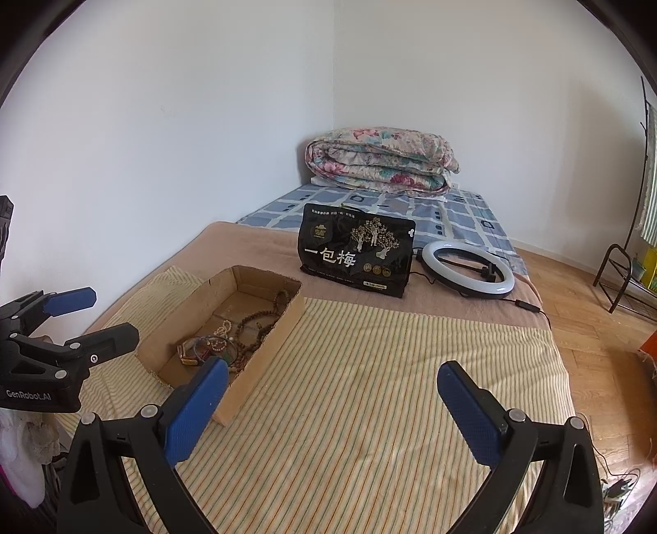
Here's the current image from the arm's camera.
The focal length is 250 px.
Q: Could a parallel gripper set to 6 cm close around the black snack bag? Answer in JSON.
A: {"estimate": false}
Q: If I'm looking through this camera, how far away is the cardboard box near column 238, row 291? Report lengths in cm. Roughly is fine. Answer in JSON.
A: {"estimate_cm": 49}
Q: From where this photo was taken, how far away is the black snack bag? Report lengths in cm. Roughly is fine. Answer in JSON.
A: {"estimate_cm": 50}
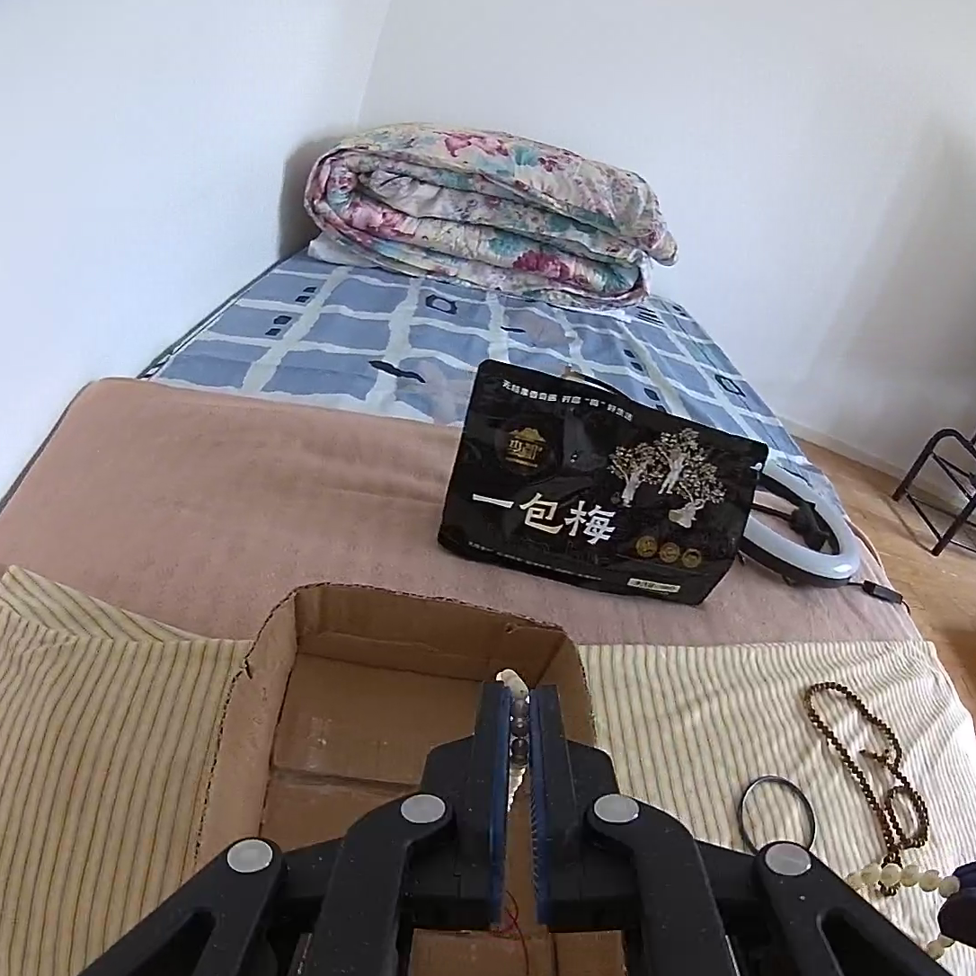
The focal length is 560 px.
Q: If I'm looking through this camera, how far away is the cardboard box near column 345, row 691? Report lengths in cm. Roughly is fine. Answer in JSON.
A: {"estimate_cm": 31}
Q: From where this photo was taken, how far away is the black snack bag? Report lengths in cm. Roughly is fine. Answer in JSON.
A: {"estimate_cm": 41}
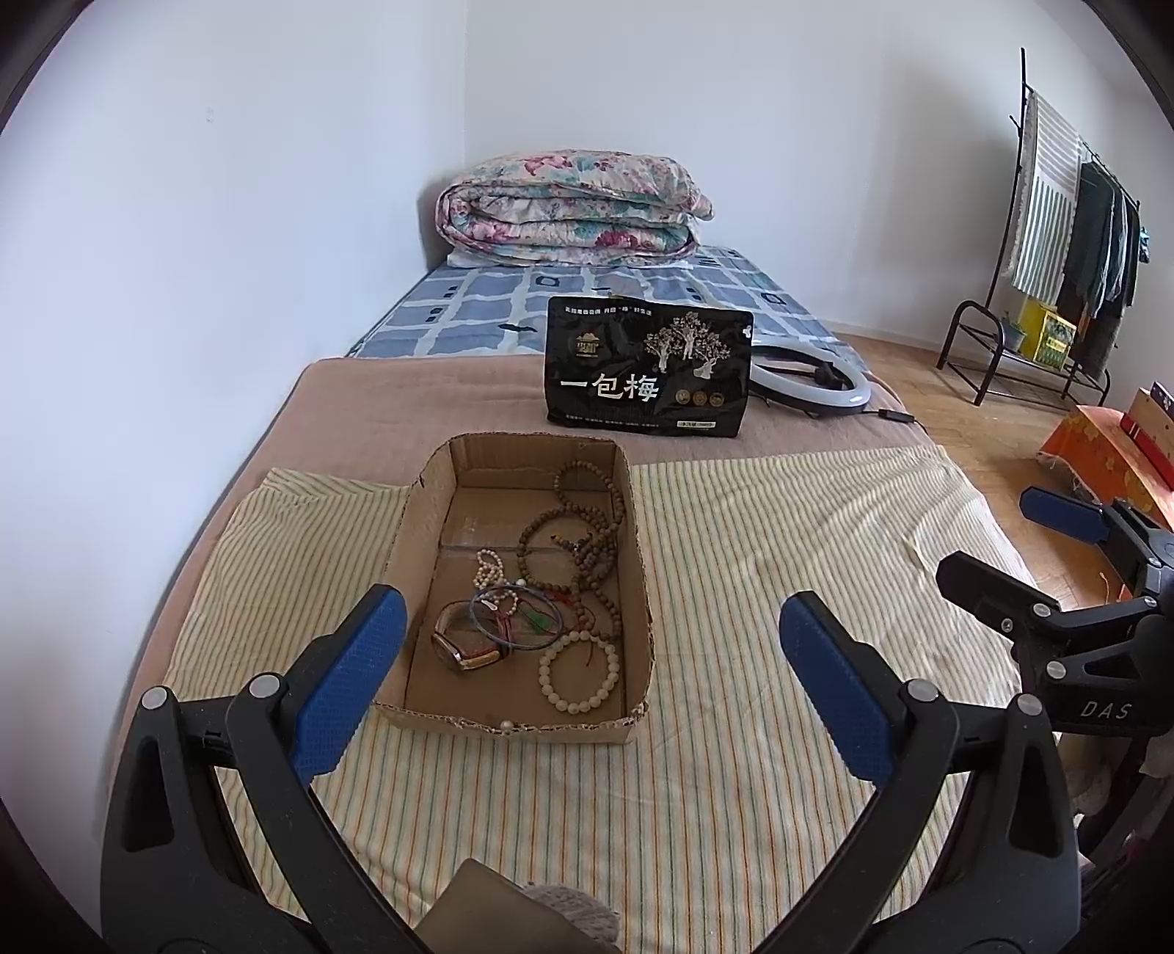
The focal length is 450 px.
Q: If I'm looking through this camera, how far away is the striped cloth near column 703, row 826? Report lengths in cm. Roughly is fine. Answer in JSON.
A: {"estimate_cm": 21}
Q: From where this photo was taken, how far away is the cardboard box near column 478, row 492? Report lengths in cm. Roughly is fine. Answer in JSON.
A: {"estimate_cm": 43}
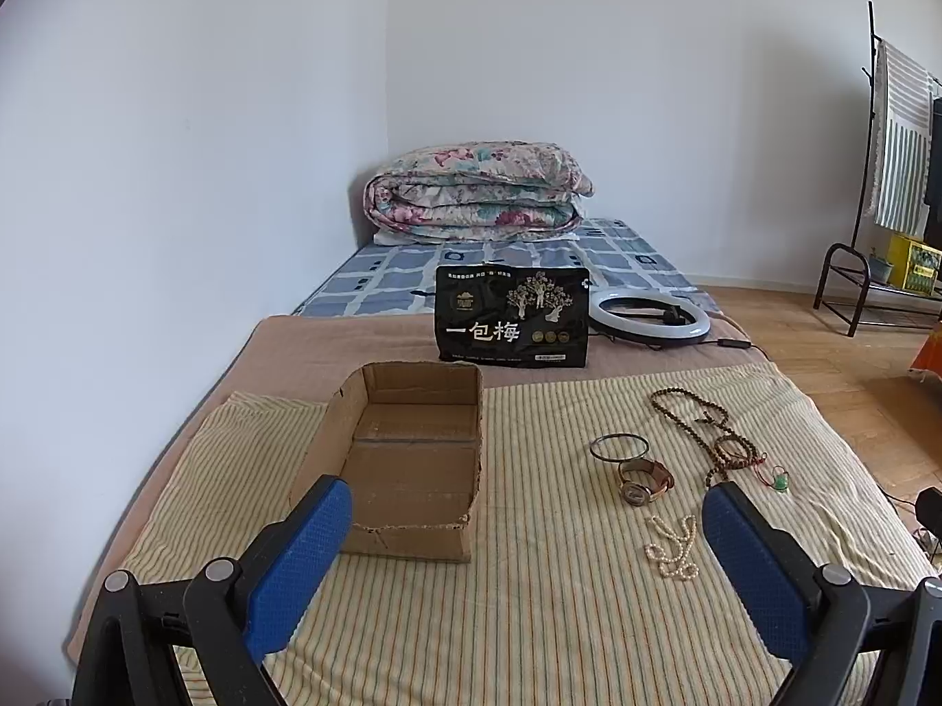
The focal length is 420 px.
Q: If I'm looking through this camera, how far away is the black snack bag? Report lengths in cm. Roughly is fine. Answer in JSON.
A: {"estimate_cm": 64}
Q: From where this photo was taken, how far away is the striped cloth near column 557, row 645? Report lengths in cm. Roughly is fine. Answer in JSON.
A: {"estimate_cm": 29}
